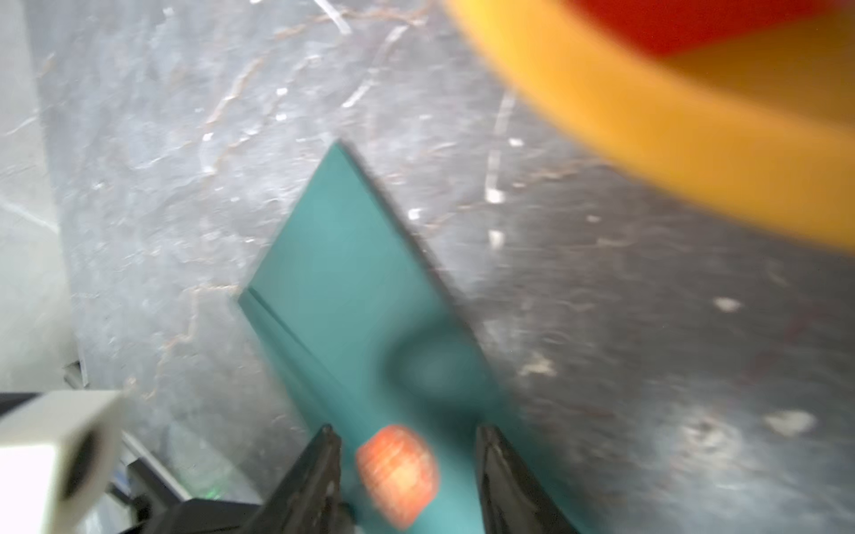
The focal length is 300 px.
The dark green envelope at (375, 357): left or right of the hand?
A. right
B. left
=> B.
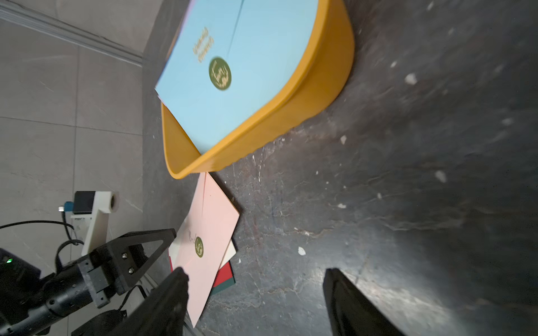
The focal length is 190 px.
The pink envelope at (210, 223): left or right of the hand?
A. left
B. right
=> A.
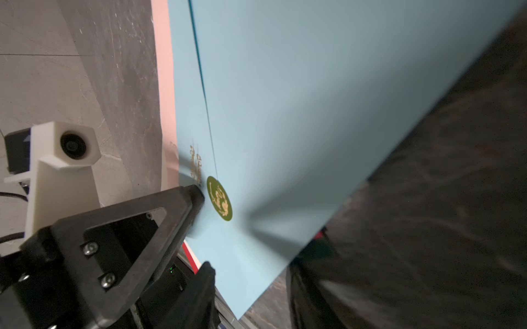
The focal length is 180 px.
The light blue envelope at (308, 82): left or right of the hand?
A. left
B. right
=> B.
